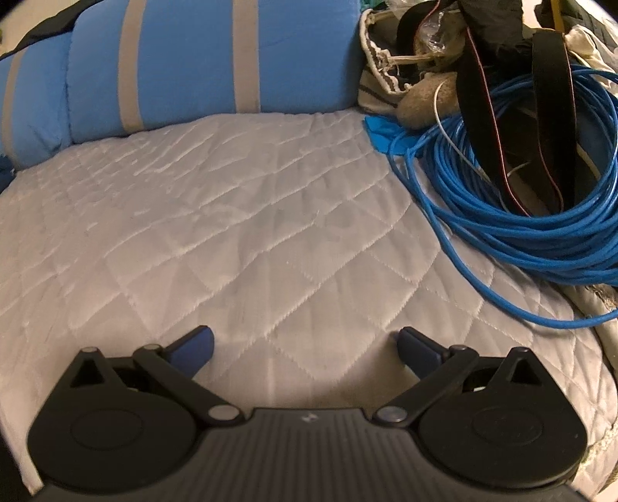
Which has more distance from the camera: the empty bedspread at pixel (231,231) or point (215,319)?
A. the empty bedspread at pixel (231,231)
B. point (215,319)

A.

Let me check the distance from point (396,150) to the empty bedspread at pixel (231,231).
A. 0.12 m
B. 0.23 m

B.

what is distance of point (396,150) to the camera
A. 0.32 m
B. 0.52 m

A.

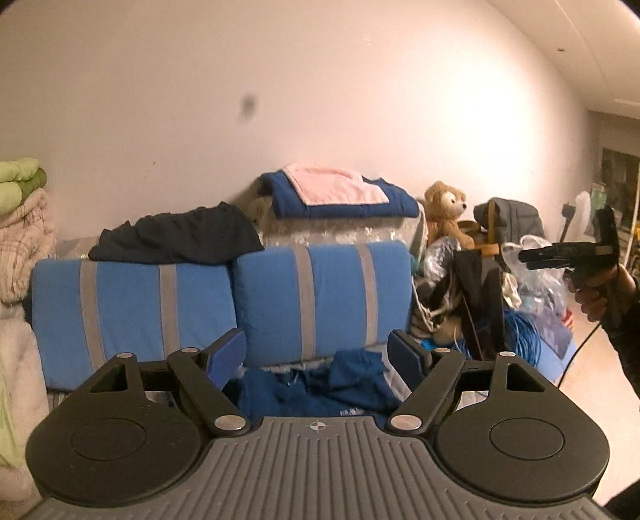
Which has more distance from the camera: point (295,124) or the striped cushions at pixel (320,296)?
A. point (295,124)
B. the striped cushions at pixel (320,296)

A.

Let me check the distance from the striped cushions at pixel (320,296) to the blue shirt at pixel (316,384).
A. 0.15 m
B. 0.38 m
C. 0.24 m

C.

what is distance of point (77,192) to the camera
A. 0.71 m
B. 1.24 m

A.

